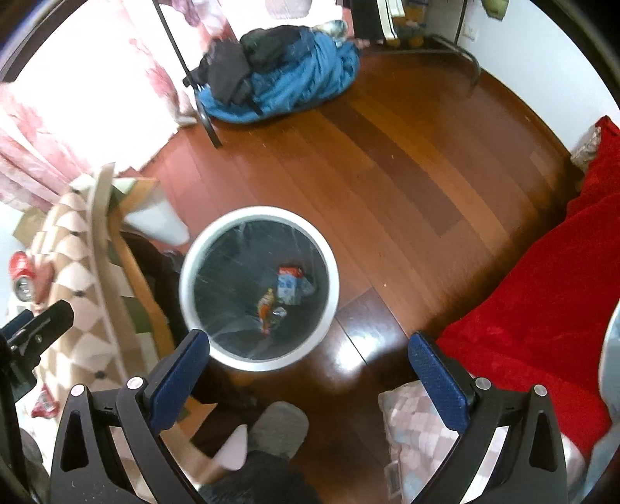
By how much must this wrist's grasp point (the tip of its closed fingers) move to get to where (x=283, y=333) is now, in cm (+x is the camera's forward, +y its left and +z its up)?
(38.5, 5.6, -11.9)

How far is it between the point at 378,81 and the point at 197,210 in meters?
0.909

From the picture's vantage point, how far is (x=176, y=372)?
0.074 metres

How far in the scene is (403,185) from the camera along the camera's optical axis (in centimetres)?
64.5

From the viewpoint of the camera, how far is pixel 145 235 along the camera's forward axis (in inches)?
21.19

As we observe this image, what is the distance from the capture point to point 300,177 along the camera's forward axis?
68.9cm

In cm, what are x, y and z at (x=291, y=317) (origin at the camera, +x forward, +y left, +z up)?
(52.8, 3.6, -12.2)

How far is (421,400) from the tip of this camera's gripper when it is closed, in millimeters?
246

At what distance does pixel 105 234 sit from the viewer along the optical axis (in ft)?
1.105

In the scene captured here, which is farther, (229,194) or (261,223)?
(229,194)

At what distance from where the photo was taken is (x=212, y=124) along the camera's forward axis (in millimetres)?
814

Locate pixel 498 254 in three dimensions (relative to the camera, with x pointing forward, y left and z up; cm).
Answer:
(55.6, -57.4, 2.7)

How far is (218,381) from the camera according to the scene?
1.842 ft

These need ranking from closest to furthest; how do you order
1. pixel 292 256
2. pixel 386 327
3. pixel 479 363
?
pixel 479 363 → pixel 292 256 → pixel 386 327

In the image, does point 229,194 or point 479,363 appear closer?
point 479,363

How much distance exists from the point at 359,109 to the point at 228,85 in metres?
0.472

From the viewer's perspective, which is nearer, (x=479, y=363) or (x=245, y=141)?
(x=479, y=363)

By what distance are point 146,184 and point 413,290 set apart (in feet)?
2.286

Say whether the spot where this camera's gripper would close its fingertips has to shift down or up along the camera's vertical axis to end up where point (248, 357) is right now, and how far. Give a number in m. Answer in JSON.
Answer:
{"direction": "down", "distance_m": 0.102}

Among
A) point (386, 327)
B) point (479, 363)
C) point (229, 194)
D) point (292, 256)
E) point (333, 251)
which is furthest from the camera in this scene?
point (229, 194)

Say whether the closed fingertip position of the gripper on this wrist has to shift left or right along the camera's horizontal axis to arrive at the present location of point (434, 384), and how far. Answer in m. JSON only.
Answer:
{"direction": "right", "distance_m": 0.050}

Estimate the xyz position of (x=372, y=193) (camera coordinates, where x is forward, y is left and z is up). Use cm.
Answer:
(64.8, -18.4, 19.8)

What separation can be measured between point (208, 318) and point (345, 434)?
447 mm

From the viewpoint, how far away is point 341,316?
1.885 feet

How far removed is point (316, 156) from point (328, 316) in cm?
56.6

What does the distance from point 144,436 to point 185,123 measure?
113.4 centimetres

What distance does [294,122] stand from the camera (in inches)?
29.76
